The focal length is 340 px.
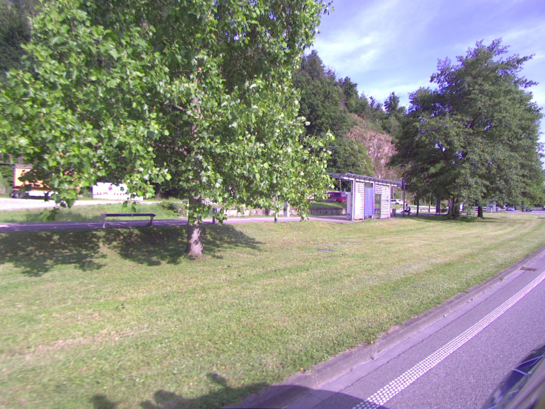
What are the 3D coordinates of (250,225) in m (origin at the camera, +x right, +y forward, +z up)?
(-1.01, 15.12, -0.89)

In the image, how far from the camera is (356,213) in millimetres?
21840

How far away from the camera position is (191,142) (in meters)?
6.85

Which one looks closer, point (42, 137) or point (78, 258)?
point (42, 137)

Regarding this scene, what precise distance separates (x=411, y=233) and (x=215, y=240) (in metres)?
10.3

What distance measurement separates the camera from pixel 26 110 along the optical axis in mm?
4613

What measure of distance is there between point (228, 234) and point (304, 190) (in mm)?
4707

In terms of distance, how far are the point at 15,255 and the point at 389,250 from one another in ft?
33.7

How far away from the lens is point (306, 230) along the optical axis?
1666 cm

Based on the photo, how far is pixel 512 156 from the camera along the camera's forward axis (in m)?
25.6

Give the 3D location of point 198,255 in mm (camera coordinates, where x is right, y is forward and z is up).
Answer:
(-1921, 8688, -1262)

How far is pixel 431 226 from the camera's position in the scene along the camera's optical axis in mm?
21967

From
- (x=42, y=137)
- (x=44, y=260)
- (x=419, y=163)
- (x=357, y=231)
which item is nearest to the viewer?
(x=42, y=137)

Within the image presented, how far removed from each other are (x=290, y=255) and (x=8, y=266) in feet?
22.1

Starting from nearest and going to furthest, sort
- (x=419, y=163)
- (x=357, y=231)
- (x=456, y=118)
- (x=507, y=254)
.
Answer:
(x=507, y=254) < (x=357, y=231) < (x=456, y=118) < (x=419, y=163)

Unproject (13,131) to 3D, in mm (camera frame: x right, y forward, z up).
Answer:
(-3739, 4636, 1009)

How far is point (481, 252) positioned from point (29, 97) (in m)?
11.4

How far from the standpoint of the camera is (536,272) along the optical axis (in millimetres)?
7669

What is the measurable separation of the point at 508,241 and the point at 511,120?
17150 millimetres

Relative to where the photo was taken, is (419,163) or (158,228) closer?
(158,228)

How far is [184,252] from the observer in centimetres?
874

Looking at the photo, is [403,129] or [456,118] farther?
[403,129]

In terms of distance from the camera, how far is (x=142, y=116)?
19.6 ft
